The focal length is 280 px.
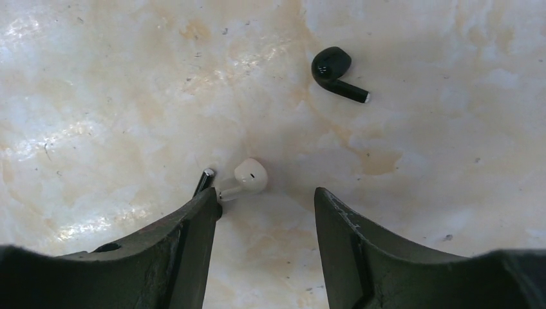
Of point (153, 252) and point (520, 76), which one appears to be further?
point (520, 76)

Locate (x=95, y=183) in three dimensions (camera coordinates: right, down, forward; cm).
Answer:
(-10.9, 1.7, 16.9)

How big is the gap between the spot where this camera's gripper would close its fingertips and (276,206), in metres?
0.012

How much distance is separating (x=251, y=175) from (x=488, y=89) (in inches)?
4.74

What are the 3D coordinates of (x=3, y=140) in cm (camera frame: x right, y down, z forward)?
(-16.7, -1.0, 17.0)

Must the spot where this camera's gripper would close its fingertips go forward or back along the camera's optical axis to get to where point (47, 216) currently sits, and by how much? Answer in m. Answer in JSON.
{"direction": "forward", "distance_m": 0.033}

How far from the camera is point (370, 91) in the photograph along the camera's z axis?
0.134 metres

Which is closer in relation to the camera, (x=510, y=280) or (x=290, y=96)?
(x=510, y=280)

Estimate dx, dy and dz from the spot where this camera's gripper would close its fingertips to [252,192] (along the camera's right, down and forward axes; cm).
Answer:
(-0.7, -0.1, 0.5)

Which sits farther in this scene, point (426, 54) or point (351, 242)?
point (426, 54)

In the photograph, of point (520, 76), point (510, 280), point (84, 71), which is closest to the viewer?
point (510, 280)

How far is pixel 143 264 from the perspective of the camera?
2.44 inches

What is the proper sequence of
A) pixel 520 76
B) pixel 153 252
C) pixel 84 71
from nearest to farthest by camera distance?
pixel 153 252 < pixel 520 76 < pixel 84 71

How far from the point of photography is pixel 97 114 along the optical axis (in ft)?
0.515

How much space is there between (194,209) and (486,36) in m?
0.146

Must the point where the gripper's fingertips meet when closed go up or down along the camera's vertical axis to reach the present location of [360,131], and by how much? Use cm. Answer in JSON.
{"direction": "up", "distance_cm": 3.3}

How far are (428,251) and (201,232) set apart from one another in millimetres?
80

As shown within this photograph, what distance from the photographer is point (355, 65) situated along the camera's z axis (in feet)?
0.432

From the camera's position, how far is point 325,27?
0.129m

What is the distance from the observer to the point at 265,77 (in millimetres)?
139

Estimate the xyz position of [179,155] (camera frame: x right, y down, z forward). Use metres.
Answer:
(-0.053, -0.001, 0.157)

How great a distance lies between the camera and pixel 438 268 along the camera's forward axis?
0.044 meters

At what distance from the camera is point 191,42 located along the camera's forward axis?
0.456ft

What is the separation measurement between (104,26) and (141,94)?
0.127 feet

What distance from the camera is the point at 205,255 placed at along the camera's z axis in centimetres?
12.1

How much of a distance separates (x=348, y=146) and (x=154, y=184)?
4.43 inches

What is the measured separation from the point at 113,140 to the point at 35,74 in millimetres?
56
